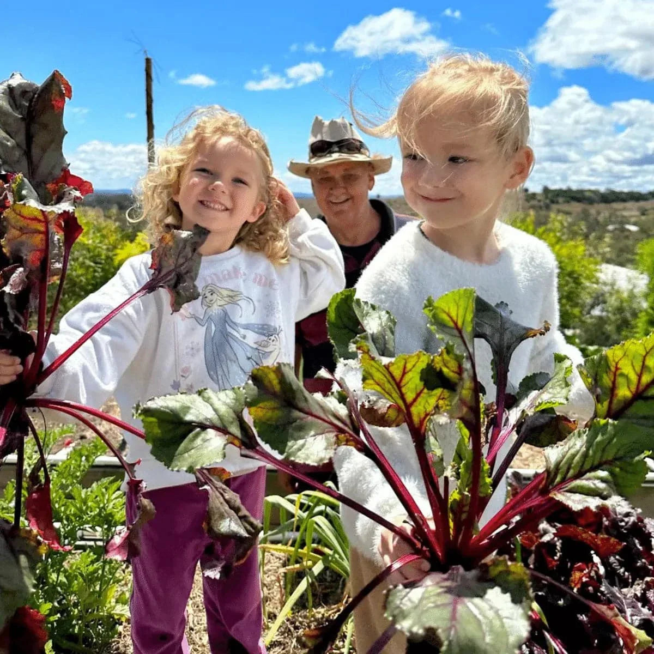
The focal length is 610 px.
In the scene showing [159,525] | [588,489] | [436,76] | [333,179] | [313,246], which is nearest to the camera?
[588,489]

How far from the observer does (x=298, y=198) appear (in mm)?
5195

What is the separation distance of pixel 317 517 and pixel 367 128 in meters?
1.29

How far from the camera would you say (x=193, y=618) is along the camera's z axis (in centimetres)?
214

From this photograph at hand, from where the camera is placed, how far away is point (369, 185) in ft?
9.35

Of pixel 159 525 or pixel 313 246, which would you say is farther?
pixel 313 246

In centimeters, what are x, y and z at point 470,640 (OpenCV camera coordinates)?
(12, 27, 52)

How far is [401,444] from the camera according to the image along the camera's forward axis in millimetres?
1152

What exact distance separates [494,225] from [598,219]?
67.1 ft

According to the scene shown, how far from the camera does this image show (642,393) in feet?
2.39

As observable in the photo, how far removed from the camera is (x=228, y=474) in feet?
2.83

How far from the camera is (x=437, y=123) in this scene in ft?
3.88

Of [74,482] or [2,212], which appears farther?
[74,482]

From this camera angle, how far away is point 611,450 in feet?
2.26

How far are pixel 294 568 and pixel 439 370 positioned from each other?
157 centimetres

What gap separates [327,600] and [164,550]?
92 centimetres

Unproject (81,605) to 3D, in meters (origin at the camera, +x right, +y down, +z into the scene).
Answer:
(-0.73, 0.82, 1.80)

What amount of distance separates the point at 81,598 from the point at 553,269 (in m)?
1.60

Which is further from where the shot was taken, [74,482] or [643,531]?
[74,482]

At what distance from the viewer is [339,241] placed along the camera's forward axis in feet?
8.80

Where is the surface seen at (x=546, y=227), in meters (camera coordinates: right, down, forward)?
(2.33, -1.06, 6.49)

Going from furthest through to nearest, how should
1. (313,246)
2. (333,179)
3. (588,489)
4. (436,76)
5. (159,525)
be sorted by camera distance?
(333,179) → (313,246) → (159,525) → (436,76) → (588,489)

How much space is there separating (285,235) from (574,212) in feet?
79.8
